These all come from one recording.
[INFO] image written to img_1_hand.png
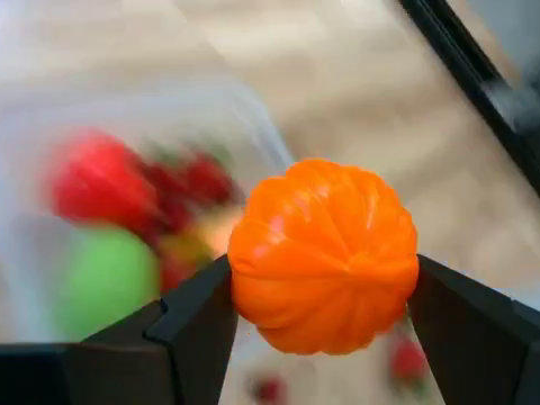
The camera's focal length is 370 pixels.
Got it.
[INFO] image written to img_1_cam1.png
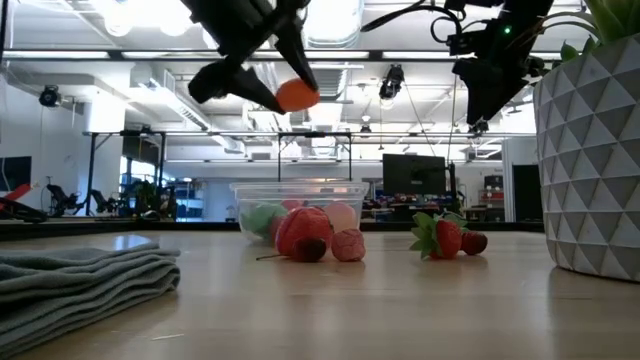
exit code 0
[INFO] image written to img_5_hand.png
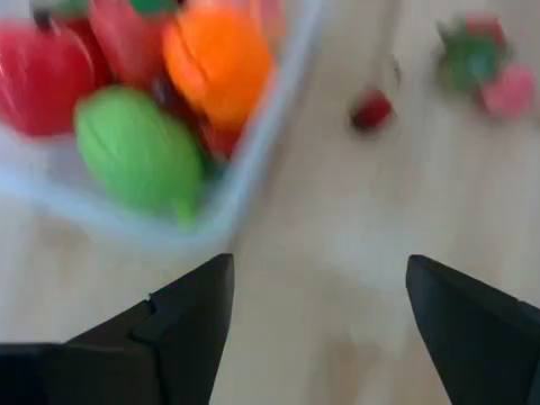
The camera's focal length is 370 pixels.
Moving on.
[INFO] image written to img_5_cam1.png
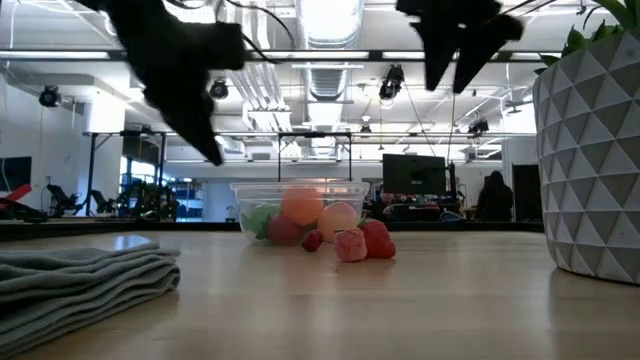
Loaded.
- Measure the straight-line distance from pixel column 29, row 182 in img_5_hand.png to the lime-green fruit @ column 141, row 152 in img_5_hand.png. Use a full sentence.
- The vector from pixel column 29, row 182 in img_5_hand.png to the lime-green fruit @ column 141, row 152 in img_5_hand.png has a length of 9.8 cm.
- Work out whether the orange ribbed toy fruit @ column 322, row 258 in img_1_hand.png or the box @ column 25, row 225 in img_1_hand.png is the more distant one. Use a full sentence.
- Out of the orange ribbed toy fruit @ column 322, row 258 in img_1_hand.png and the box @ column 25, row 225 in img_1_hand.png, the one further from the camera is the box.
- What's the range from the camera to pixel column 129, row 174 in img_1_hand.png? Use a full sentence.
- The camera is separated from pixel column 129, row 174 in img_1_hand.png by 22.8 cm.
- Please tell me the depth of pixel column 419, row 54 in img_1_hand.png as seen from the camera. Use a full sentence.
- The range from the camera to pixel column 419, row 54 in img_1_hand.png is 49.9 cm.
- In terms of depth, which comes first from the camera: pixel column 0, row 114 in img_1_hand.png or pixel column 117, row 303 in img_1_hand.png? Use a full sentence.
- From the camera's viewpoint, the closer of pixel column 0, row 114 in img_1_hand.png and pixel column 117, row 303 in img_1_hand.png is pixel column 117, row 303 in img_1_hand.png.
